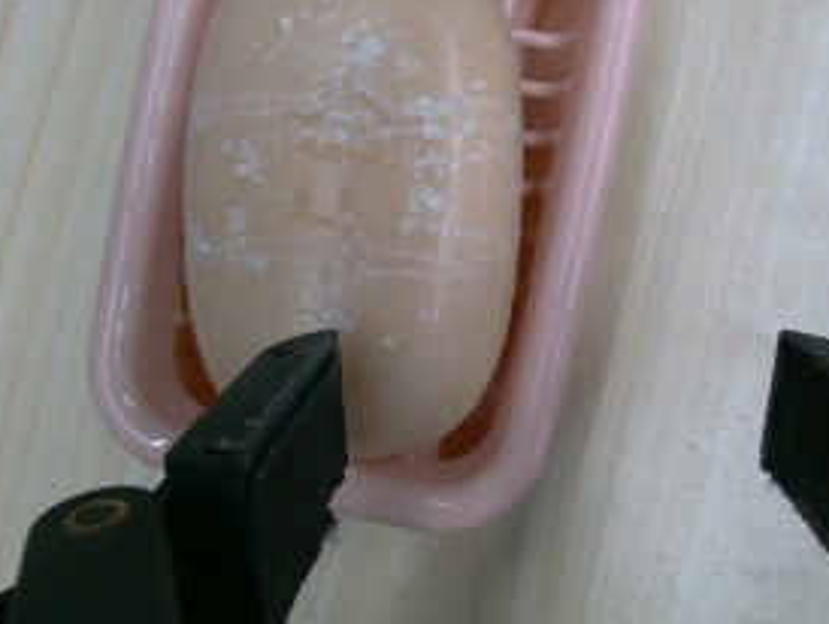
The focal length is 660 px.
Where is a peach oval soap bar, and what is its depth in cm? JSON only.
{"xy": [355, 174], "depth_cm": 10.3}
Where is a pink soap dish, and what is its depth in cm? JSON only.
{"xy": [443, 489], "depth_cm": 11.6}
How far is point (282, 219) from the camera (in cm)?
10.4
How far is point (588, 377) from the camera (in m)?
0.146
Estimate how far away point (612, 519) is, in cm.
14.7
